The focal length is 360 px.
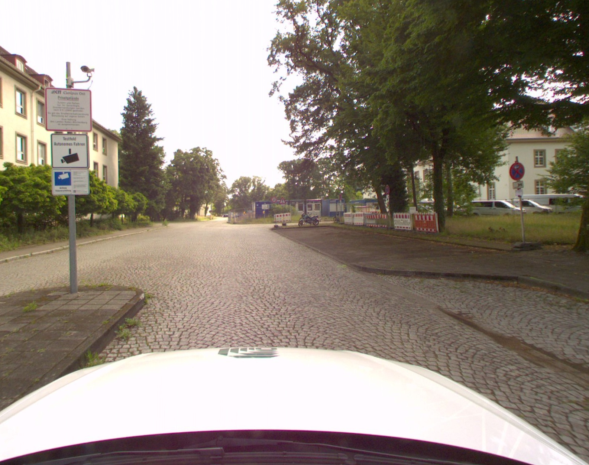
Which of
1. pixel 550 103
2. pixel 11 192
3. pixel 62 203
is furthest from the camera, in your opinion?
pixel 62 203

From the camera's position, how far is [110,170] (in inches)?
1712

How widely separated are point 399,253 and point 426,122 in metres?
9.80

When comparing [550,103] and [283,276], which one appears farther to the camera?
[550,103]

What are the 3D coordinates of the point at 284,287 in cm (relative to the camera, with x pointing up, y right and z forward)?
(-111, -27, 756)

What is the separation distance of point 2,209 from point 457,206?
3885 centimetres

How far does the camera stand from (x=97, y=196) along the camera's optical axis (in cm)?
2336

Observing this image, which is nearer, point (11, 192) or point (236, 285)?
point (236, 285)

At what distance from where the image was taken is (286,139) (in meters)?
39.2

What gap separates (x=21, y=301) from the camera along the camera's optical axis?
5.11 meters

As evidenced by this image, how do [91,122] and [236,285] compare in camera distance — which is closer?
[91,122]

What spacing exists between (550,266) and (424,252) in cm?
415

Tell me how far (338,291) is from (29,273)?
8251mm

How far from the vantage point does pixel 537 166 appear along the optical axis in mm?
48718

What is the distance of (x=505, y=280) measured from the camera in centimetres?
848

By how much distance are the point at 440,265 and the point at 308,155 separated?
2578 cm

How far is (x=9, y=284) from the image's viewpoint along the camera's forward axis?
7464 mm

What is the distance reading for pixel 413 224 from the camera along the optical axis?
73.7 feet

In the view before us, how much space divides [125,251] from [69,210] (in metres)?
11.0

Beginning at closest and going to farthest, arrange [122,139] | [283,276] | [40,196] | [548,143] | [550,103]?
[283,276] < [550,103] < [40,196] < [122,139] < [548,143]

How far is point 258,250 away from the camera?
49.2 feet

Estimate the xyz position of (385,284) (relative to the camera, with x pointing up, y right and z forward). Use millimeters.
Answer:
(-1119, 1933, 8473)

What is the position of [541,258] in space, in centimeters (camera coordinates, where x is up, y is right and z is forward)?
(-62, 619, 1034)
